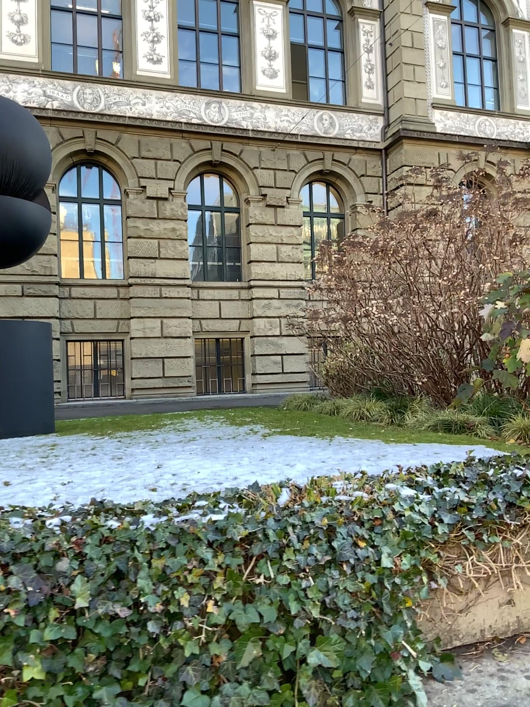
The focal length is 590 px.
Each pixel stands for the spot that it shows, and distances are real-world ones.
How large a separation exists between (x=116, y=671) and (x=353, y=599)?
2.39 ft

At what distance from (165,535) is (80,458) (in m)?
2.63

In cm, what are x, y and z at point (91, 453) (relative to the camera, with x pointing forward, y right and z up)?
(458, -135, -84)

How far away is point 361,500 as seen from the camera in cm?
219

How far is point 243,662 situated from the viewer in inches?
67.8

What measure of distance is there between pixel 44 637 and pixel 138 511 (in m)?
0.52

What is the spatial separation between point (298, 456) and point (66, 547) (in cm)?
254

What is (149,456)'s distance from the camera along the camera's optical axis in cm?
427

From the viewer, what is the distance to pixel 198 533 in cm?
191

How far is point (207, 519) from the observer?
2.00 meters

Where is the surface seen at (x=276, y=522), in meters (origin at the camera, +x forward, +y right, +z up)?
(2.00, 0.04, -0.60)

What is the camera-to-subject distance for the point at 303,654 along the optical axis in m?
1.72

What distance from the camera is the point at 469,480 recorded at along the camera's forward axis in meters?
2.43

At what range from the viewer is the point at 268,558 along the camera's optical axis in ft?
6.08

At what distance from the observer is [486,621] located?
2246mm

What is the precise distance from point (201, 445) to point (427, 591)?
2.95 meters

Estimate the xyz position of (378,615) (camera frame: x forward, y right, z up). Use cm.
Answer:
(184, 36, -85)
